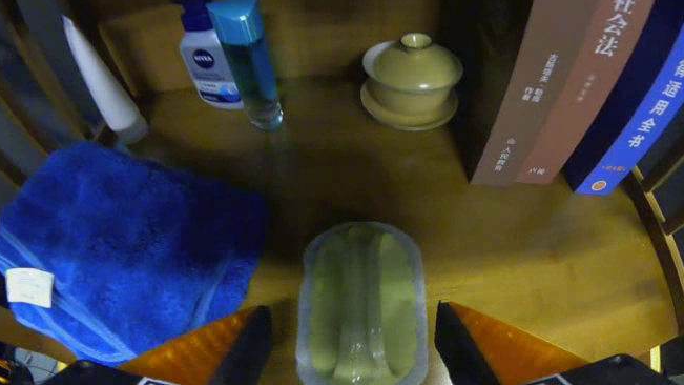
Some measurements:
The depth of the blue cap near <239, 19> is 0.194 m.
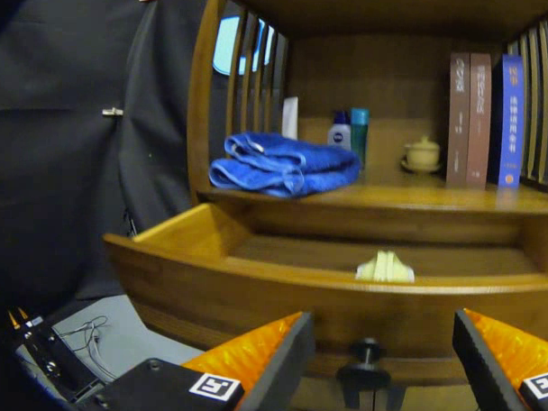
The depth of the folded blue towel near <283, 165> is 0.388 m.
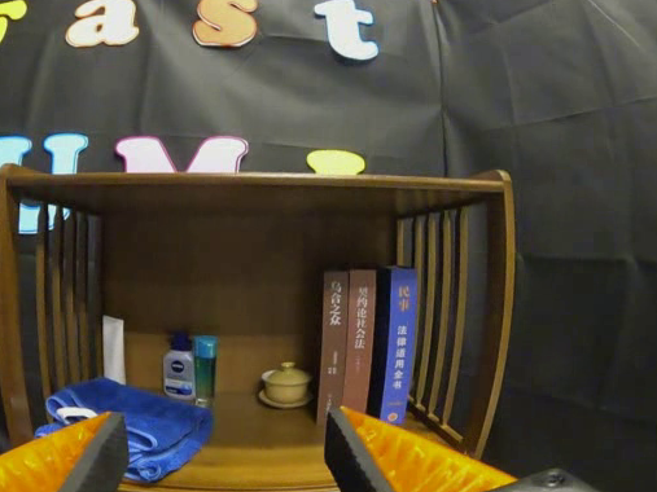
The depth of the blue towel near <136, 422> is 0.412 m.
